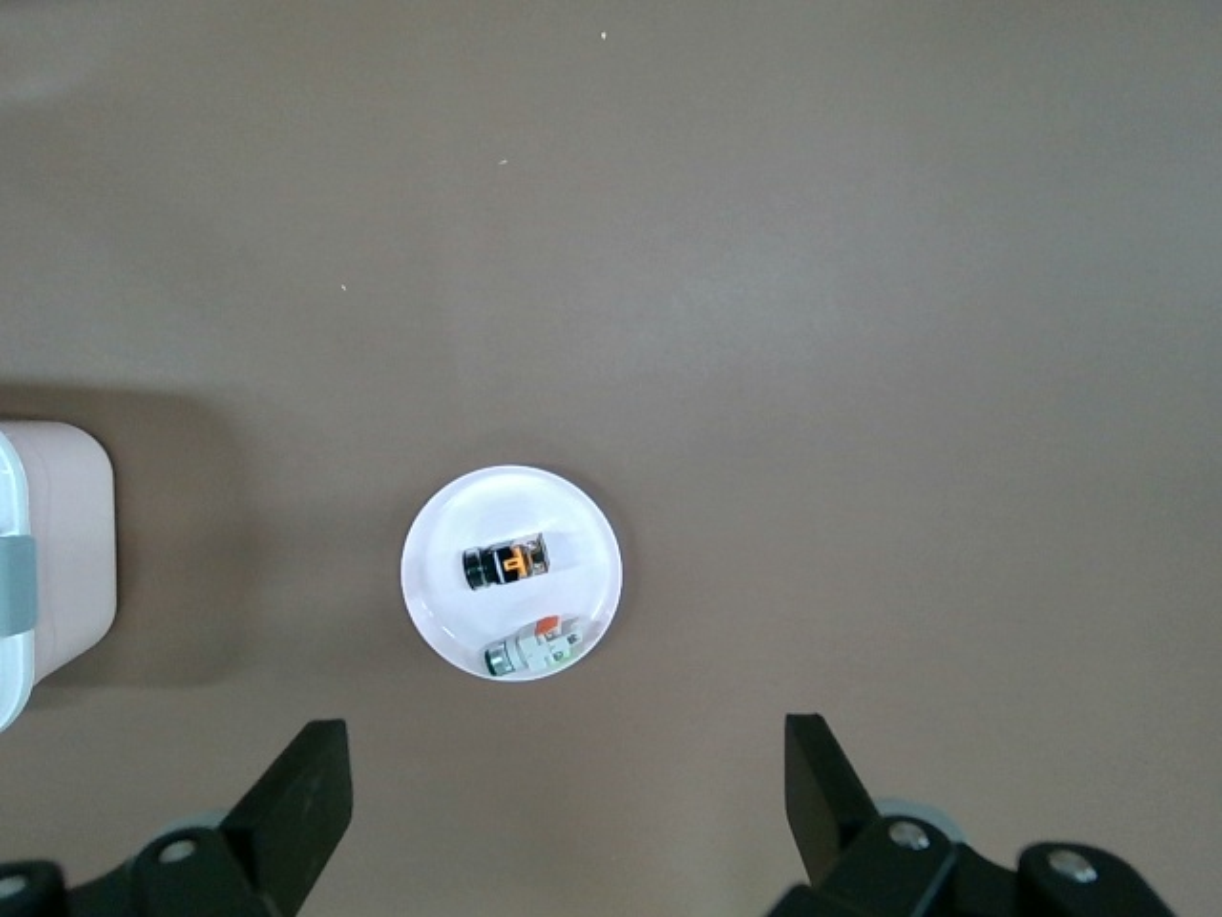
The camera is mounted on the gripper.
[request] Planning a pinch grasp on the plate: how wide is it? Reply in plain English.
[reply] In reality, the plate is 18.5 cm wide.
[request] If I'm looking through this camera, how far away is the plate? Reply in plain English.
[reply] Looking through the camera, the plate is about 62.4 cm away.
